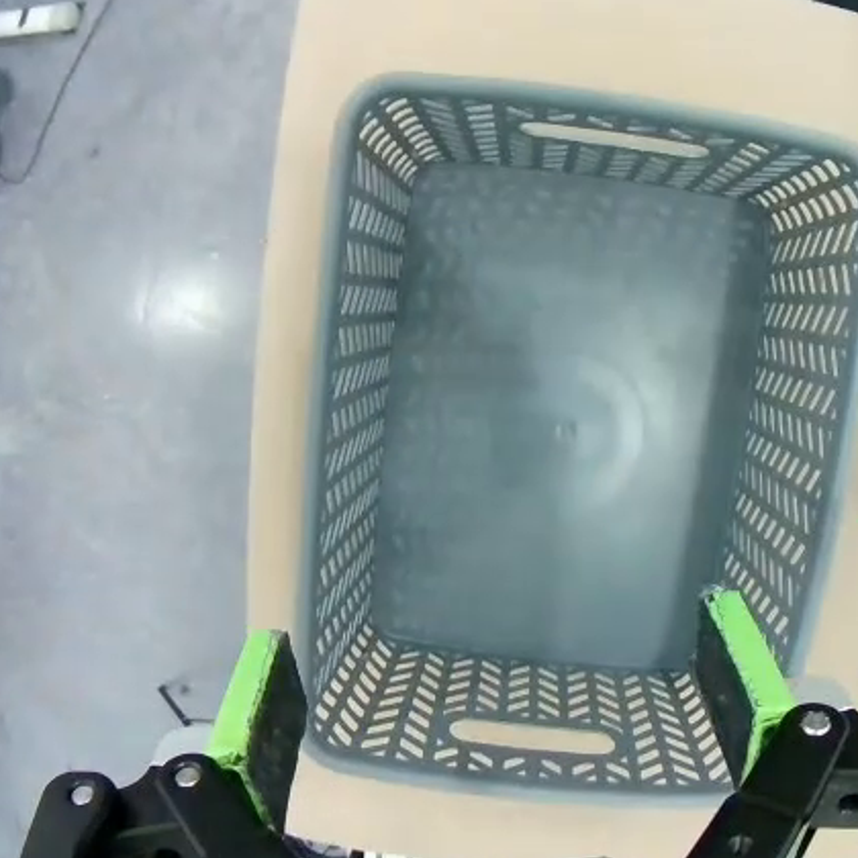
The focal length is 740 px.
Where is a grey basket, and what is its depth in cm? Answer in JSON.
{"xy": [587, 391], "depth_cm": 40.4}
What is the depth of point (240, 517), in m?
1.336
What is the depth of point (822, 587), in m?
0.292
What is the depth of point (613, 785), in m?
0.311
